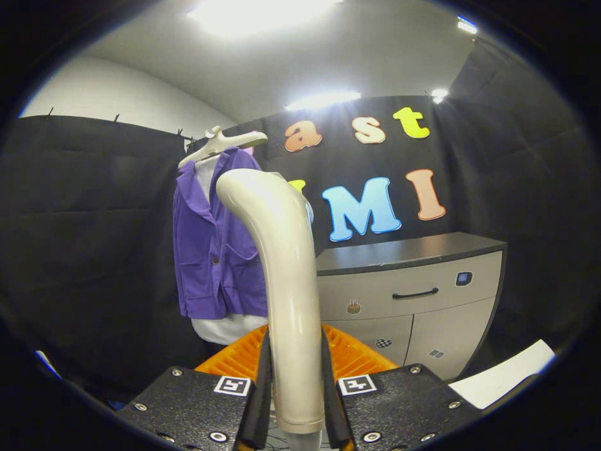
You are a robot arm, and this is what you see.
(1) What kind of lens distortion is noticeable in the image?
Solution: Wide-angle fisheye distortion
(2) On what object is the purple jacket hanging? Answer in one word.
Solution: Hanger
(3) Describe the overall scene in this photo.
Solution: A gripper holds a curved cream-colored object upright in a room lined with black cloth. Clothing hangs on the left, and a cabinet with a dark top stands on the right. Large colorful letters are fixed to the back wall.
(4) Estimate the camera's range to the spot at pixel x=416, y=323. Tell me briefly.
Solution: 40.0 cm from the camera.
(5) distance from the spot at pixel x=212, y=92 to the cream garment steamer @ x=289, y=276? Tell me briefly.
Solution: About 317.2 cm apart.
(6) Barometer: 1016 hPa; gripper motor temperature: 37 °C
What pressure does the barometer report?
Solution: The barometer reports 1016 hPa.
